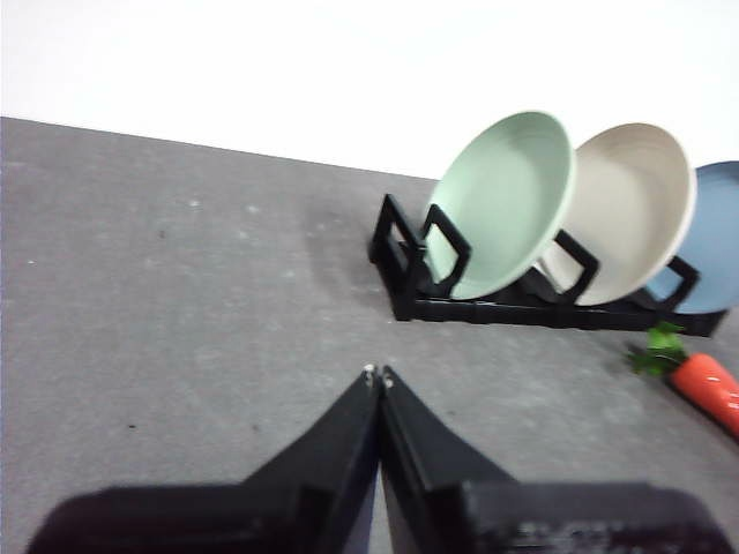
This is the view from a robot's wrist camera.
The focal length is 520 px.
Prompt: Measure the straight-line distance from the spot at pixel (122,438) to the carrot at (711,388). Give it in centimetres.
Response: 47.0 cm

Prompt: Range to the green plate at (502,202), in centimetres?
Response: 53.7 cm

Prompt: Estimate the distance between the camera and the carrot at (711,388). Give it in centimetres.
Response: 46.4 cm

